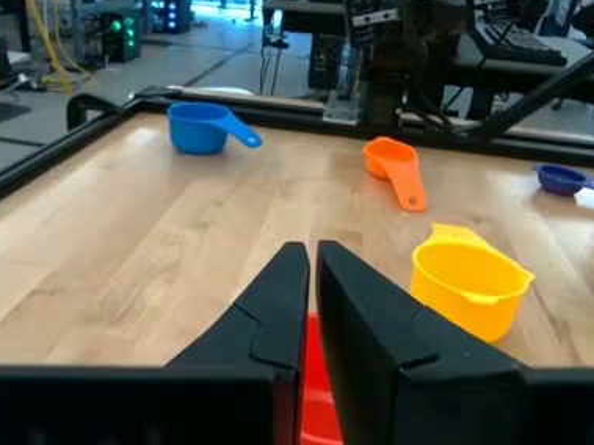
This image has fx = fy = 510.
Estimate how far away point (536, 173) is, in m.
0.66
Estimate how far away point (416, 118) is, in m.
0.78
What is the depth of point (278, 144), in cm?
69.9
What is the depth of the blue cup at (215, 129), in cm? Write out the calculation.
True span ≈ 10.5 cm
Edges: (170, 129), (251, 129)
Span in the image = 251 - 170 = 81 px
Depth = focal length · true span / span in the image = 510 · 10.5 / 81 = 66.1 cm
